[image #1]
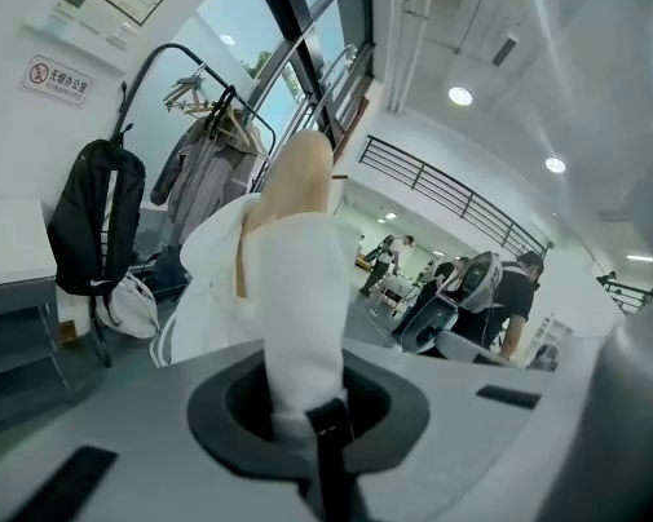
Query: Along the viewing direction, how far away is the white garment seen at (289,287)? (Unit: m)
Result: Maybe 0.07 m.
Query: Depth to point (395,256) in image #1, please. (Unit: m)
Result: 4.45 m.
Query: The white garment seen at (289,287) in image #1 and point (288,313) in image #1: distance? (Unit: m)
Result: roughly 0.01 m
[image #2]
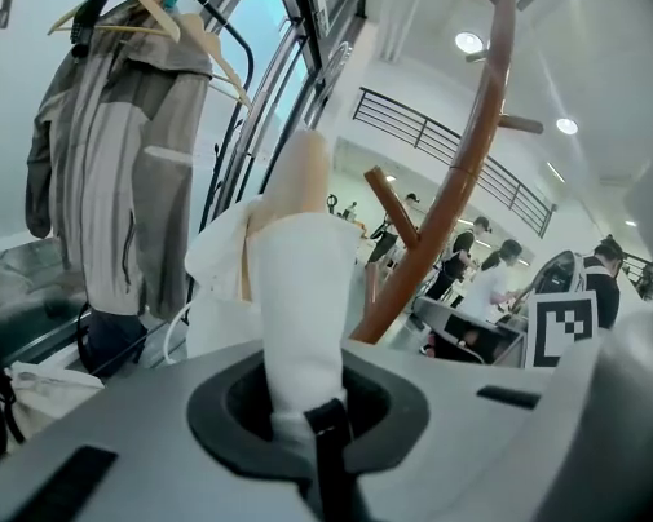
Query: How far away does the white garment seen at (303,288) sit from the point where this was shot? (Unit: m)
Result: It's 0.07 m away.
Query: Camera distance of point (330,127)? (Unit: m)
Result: Approximately 2.74 m.
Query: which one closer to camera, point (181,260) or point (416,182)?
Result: Point (181,260) is nearer.
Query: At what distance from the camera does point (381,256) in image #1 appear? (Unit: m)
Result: About 4.51 m from the camera.
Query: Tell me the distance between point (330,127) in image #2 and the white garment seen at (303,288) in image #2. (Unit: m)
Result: Roughly 3.43 m.
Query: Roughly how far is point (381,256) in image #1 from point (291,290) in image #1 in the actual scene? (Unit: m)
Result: 4.61 m or so.
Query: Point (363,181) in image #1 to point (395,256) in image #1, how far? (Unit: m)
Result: 2.02 m or so.
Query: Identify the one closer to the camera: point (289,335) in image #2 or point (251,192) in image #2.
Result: point (289,335) in image #2
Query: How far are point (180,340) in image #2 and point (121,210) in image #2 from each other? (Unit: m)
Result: Best guess: 0.98 m.
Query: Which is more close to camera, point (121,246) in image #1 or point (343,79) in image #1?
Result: It's point (121,246) in image #1.
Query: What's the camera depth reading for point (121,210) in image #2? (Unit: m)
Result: It's 0.30 m away.
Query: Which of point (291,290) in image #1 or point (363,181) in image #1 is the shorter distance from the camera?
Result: Point (291,290) in image #1 is the nearer one.
